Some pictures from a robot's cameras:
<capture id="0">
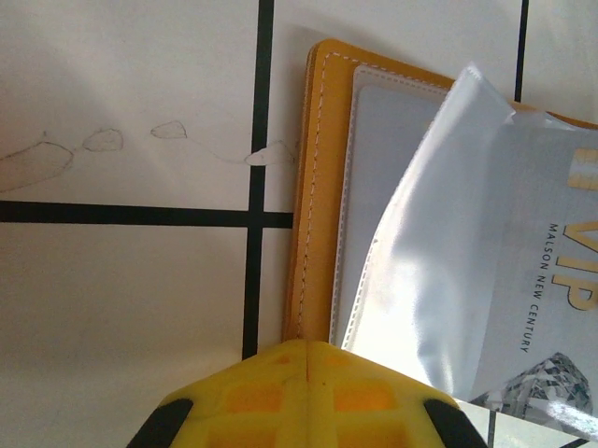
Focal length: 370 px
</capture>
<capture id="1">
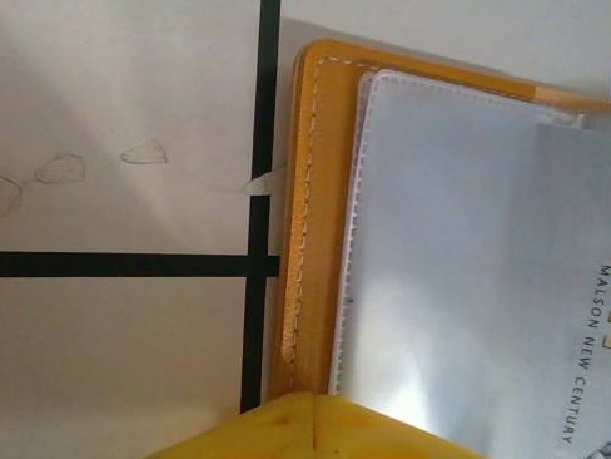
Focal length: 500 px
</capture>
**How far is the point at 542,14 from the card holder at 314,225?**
About 8.0cm

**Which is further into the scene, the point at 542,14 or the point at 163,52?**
The point at 542,14

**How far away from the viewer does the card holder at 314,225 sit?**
About 9.2cm

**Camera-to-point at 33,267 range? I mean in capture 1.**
About 7.6cm

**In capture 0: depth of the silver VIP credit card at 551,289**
About 11.2cm

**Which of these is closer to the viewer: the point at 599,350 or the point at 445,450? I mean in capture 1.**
The point at 445,450

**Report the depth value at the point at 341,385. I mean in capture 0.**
About 7.0cm

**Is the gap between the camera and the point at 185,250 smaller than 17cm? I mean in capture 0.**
Yes

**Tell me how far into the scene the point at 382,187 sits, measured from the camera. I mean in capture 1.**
About 9.4cm

